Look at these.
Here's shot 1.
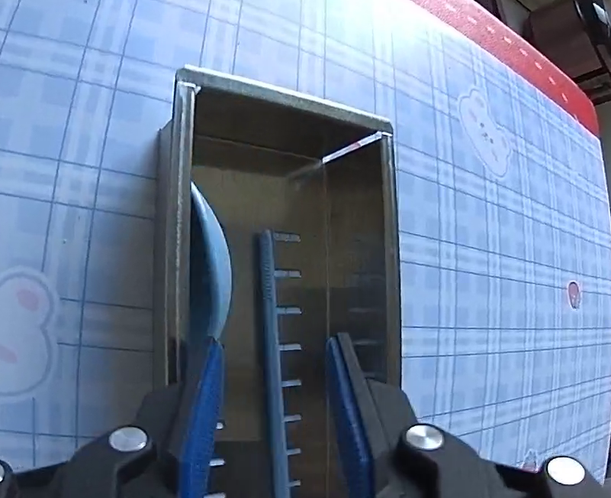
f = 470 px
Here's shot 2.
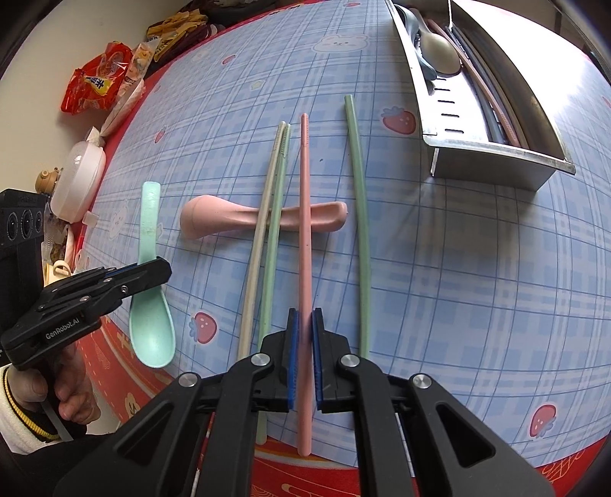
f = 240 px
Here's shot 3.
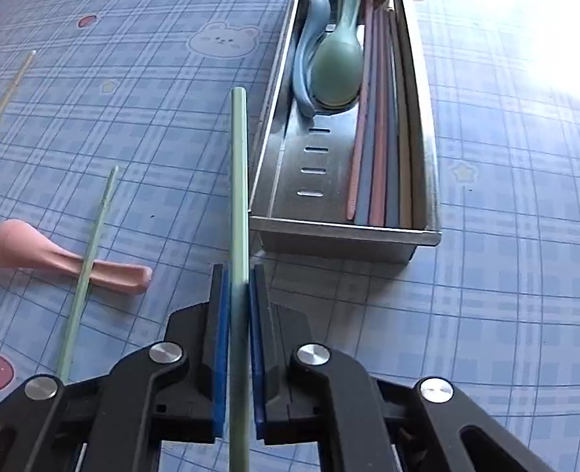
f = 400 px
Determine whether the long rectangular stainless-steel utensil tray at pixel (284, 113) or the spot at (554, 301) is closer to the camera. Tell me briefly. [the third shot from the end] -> That's the long rectangular stainless-steel utensil tray at pixel (284, 113).
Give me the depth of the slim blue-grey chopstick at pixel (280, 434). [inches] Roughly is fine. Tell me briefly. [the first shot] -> The camera is 8 inches from the slim blue-grey chopstick at pixel (280, 434).
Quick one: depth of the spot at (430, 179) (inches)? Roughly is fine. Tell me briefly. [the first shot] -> Its depth is about 11 inches.
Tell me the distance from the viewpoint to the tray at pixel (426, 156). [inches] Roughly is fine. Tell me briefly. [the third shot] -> The camera is 8 inches from the tray at pixel (426, 156).
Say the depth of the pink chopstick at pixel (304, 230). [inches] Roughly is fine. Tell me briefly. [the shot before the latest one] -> Around 5 inches.
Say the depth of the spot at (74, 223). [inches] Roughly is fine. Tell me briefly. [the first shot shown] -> 6 inches or so.
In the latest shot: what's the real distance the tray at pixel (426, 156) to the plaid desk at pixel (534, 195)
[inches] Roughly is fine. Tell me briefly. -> I get 4 inches.
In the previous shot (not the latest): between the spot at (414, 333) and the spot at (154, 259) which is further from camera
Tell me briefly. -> The spot at (154, 259) is further.
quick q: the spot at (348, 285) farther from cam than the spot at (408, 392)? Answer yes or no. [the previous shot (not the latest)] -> Yes
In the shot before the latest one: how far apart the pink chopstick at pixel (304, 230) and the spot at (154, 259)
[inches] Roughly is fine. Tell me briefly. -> It comes to 4 inches.
